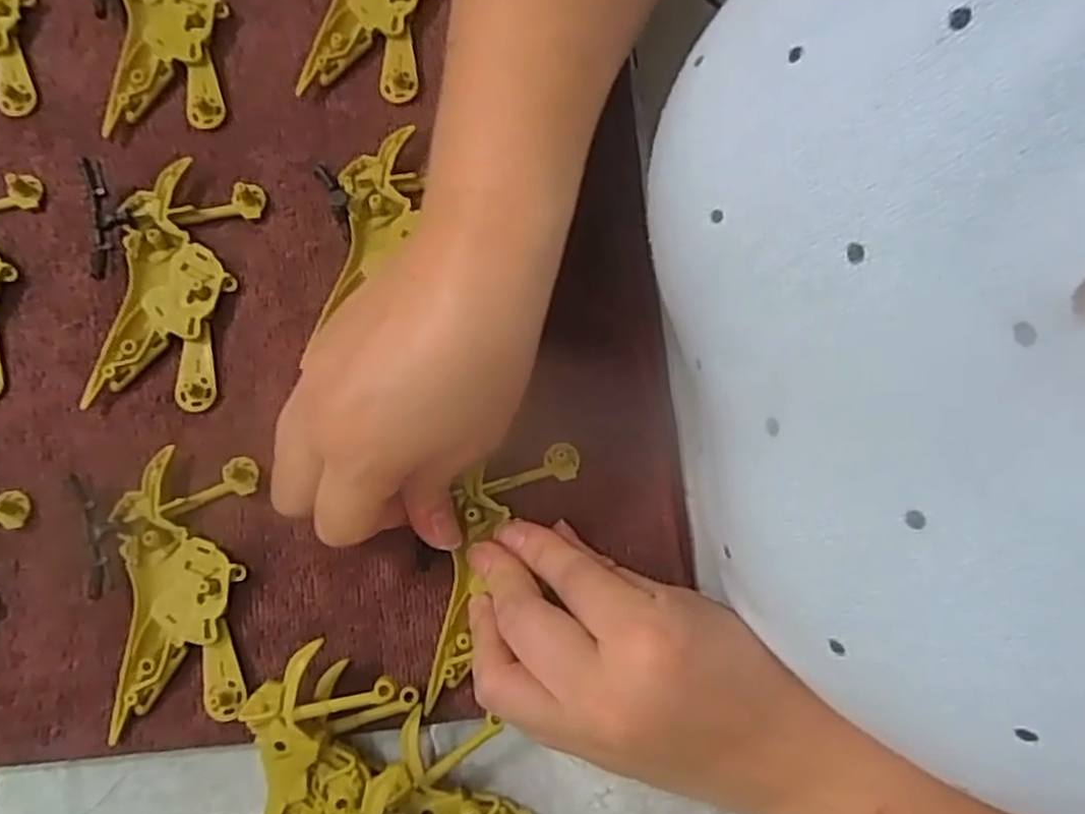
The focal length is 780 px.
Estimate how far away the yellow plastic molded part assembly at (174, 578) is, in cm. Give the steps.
Edge pixels: (167, 445), (151, 709)
Physical span: about 10.1 cm
Apparent span = sqrt((167 - 151)^2 + (709 - 445)^2) = 264 px
Depth = focal length * physical span / apparent span = 780 * 10.1 / 264 = 29.8 cm
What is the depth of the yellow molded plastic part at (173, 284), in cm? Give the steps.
Edge pixels: (186, 156), (127, 387)
Physical span: about 9.7 cm
Apparent span = sqrt((186 - 127)^2 + (387 - 156)^2) = 238 px
Depth = focal length * physical span / apparent span = 780 * 9.7 / 238 = 31.8 cm
